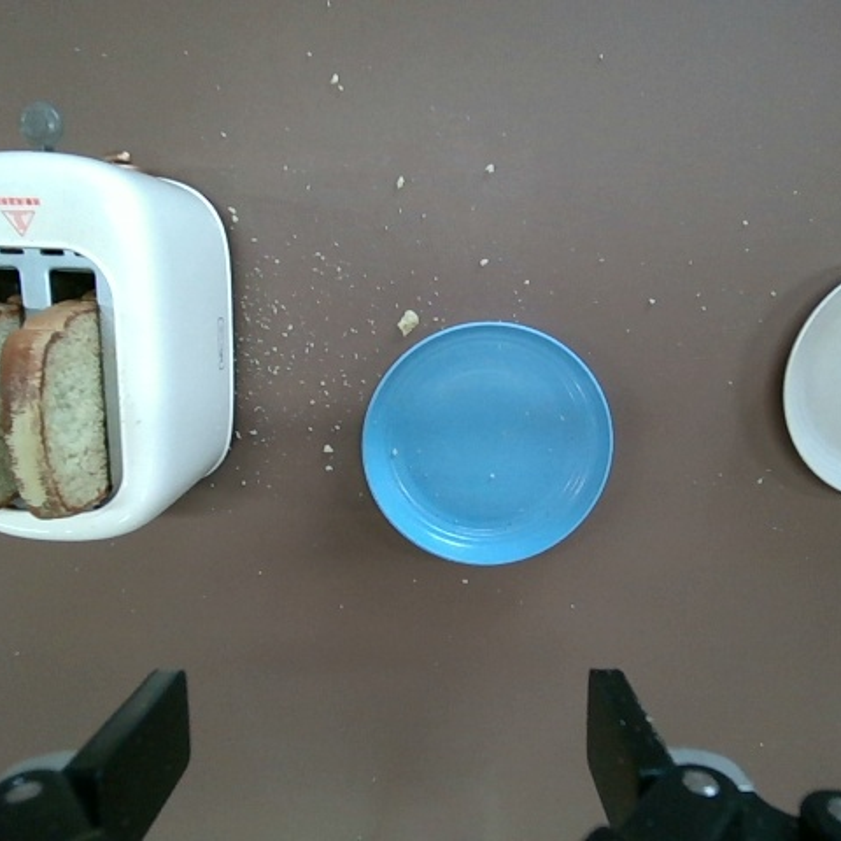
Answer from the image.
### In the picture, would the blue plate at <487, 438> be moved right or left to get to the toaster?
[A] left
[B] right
[A]

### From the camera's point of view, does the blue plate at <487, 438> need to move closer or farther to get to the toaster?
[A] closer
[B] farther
[A]

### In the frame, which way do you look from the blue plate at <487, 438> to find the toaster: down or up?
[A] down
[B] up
[B]

